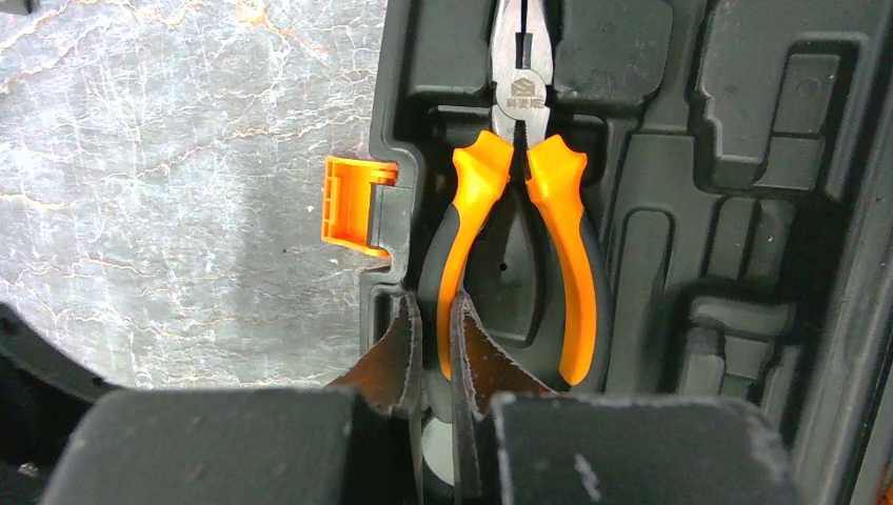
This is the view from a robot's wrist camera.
**After swapping the orange-and-black pliers @ column 519, row 41 with the orange latch @ column 352, row 174, is the orange latch @ column 352, row 174 on the right or left side of the orange-and-black pliers @ column 519, row 41, as seen by the camera?**
right

**Tapping the orange-and-black pliers @ column 519, row 41 on its right side as the camera sees it: will that move the orange-and-black pliers @ column 519, row 41 away from the orange latch @ column 352, row 174?**
no

